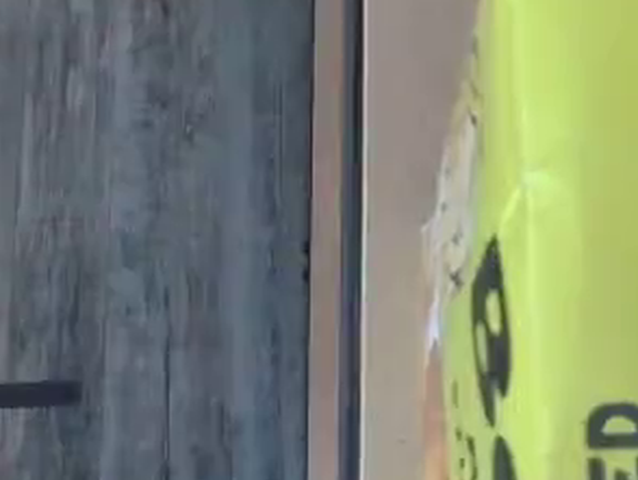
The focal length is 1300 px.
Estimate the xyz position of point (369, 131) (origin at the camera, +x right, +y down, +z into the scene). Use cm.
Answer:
(1.2, -2.5, 29.9)

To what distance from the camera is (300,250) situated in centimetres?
103.4

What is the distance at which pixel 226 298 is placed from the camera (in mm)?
1022

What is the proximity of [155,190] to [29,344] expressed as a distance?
15.3 centimetres

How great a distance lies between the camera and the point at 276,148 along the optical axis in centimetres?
105.6

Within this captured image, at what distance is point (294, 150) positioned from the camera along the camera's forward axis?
105.6 centimetres

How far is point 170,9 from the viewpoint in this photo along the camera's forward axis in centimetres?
108.6

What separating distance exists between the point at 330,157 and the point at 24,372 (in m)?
0.282

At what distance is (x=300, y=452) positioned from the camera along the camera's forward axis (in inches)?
39.04

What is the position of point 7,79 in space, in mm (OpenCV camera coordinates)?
(-248, -128, 1066)

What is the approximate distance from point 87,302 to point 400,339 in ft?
2.487

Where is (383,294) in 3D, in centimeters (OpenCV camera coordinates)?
(1.4, 1.2, 28.9)

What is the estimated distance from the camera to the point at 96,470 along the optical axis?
984 millimetres

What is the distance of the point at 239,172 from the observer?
3.445ft

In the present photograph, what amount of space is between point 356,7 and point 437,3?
0.024 metres

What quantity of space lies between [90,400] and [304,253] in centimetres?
19.9

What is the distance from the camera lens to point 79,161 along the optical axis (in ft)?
3.441
